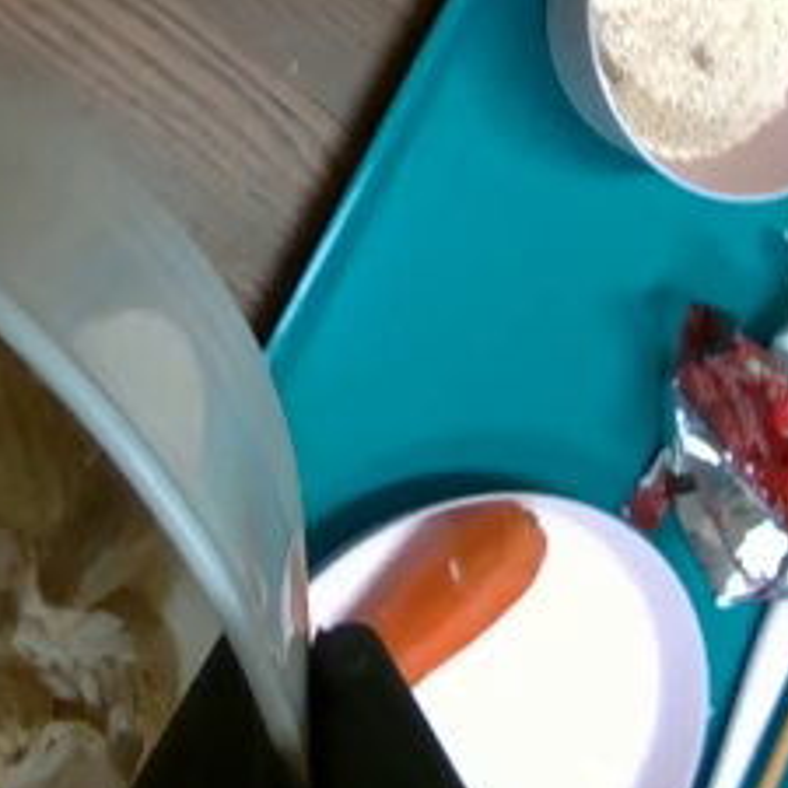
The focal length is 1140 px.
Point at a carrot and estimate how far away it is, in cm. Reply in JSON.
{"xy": [464, 565], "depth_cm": 35.8}
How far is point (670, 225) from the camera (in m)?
0.398
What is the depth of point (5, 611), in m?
0.111
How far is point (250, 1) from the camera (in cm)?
34.1
